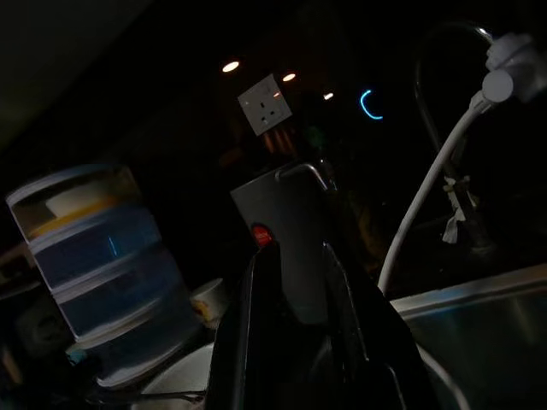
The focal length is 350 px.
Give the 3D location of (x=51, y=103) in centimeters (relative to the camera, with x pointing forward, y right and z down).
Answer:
(82.1, -53.7, -23.7)

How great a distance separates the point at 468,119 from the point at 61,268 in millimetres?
666

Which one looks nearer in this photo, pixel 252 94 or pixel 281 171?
pixel 281 171

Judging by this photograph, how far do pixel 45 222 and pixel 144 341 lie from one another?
280 millimetres

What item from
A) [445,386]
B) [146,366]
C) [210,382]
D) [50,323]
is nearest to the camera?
[210,382]

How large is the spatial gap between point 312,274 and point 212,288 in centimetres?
26.5

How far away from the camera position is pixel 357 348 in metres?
0.067

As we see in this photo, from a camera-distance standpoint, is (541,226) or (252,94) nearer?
(541,226)

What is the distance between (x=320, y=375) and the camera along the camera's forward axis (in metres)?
0.462

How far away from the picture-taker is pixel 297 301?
0.522 m

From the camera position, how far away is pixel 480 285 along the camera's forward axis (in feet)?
1.440

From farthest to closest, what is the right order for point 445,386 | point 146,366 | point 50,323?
point 50,323 → point 146,366 → point 445,386

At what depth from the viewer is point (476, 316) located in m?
0.429

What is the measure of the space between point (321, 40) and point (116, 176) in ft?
1.544

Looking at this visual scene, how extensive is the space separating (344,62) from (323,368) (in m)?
0.459

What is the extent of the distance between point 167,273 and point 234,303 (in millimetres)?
662

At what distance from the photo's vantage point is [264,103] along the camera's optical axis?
613 millimetres

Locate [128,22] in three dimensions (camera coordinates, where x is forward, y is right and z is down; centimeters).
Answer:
(63.9, -27.3, -33.8)

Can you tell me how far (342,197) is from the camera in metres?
0.520

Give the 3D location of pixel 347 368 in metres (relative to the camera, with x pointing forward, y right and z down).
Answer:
(0.068, 0.015, 0.033)

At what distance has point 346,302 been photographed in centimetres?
7.9

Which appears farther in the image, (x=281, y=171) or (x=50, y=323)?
(x=50, y=323)

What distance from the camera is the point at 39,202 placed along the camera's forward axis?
614mm
